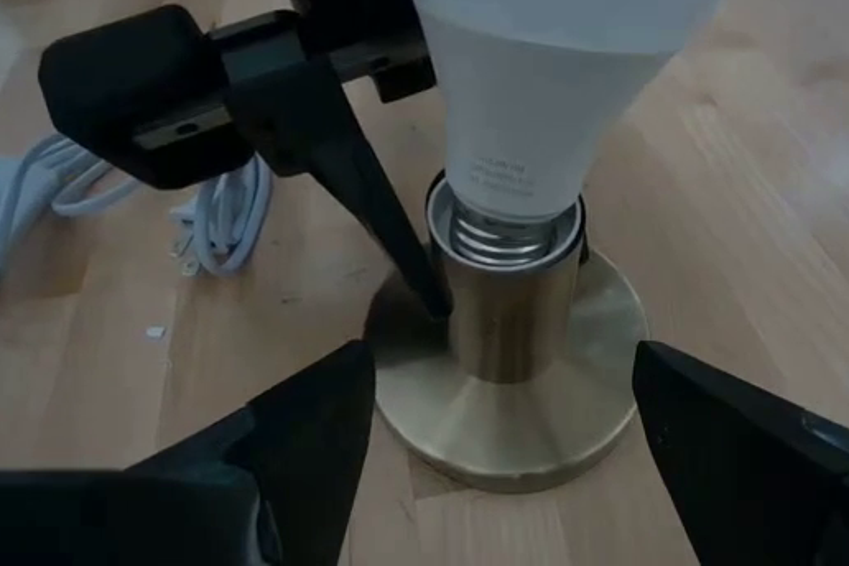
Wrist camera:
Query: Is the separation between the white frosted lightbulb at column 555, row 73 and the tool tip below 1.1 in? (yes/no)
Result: No
